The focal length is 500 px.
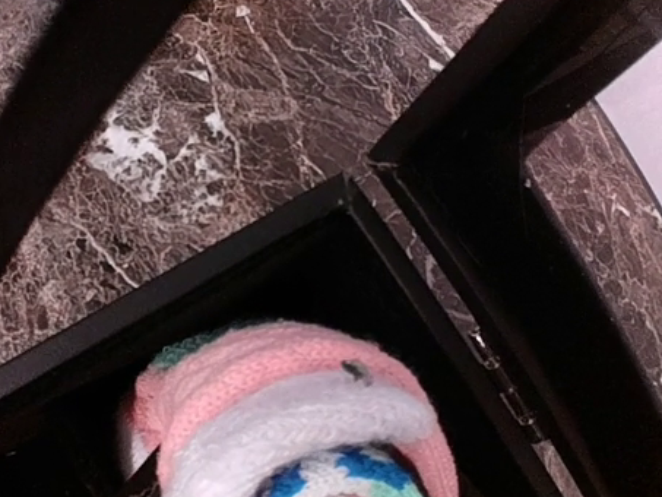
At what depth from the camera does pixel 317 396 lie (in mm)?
68

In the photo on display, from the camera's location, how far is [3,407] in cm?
7.4

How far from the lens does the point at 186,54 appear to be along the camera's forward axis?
0.618 ft

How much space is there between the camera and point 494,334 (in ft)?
0.327

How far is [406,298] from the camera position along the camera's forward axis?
0.103m

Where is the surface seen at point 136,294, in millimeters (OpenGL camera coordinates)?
(-35, -9, -85)

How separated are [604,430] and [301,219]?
8.1cm

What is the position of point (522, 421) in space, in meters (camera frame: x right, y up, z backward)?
(0.042, -0.038, -0.101)

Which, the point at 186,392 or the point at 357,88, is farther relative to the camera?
the point at 357,88

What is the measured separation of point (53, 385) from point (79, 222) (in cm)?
9.1

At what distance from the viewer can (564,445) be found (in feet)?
0.320

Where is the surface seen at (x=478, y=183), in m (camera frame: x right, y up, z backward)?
(0.029, 0.013, -0.096)

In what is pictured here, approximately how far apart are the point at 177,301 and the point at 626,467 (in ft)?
0.341

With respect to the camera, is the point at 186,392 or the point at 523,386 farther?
the point at 523,386

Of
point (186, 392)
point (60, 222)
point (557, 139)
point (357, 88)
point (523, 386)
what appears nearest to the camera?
point (186, 392)

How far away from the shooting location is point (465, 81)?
0.074m

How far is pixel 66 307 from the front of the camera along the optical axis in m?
0.147

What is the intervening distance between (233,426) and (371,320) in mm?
54

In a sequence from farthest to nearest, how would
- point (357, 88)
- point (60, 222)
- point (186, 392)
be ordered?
point (357, 88), point (60, 222), point (186, 392)

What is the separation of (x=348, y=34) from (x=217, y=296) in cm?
16.4

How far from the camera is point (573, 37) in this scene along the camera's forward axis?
0.062 meters

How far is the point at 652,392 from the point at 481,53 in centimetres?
7.9

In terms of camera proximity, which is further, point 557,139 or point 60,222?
point 557,139
